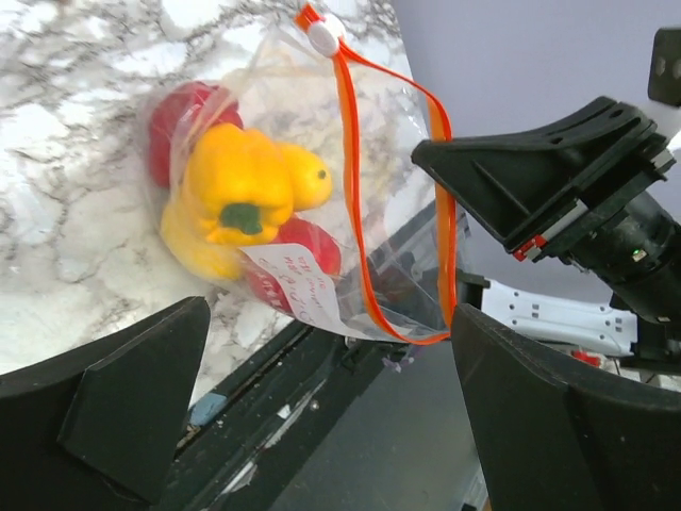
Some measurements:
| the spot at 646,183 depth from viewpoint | 22.0 centimetres. |
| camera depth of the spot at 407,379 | 64.7 centimetres. |
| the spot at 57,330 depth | 30.3 centimetres. |
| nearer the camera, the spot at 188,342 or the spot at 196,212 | The spot at 188,342. |
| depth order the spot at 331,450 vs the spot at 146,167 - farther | The spot at 331,450. |
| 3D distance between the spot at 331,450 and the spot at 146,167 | 38.6 centimetres. |
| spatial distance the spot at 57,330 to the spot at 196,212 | 14.2 centimetres. |
